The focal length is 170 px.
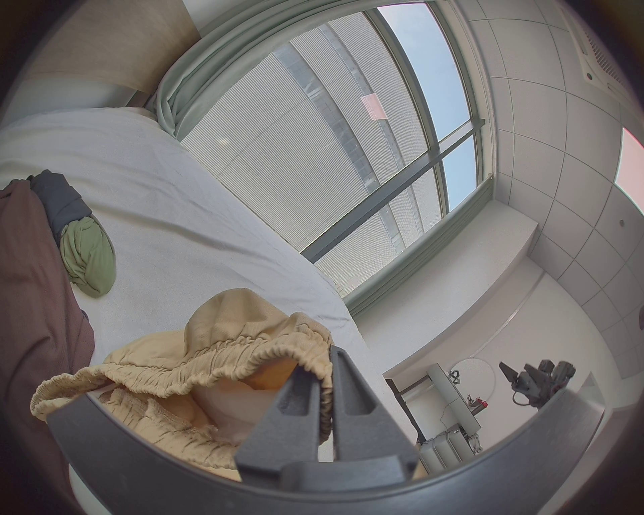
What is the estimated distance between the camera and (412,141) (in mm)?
1276

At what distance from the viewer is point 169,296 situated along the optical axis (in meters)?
0.263

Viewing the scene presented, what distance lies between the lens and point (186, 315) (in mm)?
276

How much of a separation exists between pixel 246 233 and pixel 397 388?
232.9 cm

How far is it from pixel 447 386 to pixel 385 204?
202.1cm

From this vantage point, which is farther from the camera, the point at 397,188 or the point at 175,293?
the point at 397,188

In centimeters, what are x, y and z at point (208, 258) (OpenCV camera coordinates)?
(-32.0, 0.3, 43.5)

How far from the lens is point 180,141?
70.9 cm

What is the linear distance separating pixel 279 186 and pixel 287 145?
296mm

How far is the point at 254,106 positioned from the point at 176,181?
71.3 centimetres

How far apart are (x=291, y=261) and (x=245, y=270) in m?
0.516

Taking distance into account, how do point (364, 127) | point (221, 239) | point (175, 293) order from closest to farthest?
point (175, 293) → point (221, 239) → point (364, 127)

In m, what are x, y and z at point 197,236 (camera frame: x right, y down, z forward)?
(-0.366, -0.061, 0.441)

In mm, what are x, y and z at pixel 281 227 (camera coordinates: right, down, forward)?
(-325, -238, 1361)

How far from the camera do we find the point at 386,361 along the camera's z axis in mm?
1591

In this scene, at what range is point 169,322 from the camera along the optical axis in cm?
23.2

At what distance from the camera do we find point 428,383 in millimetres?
1567

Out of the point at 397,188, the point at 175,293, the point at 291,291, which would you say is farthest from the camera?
the point at 397,188

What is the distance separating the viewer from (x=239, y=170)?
1005mm

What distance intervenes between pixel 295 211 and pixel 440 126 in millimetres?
1673

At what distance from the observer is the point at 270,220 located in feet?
4.252

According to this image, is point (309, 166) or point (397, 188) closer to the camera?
point (309, 166)

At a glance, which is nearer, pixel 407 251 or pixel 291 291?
pixel 291 291
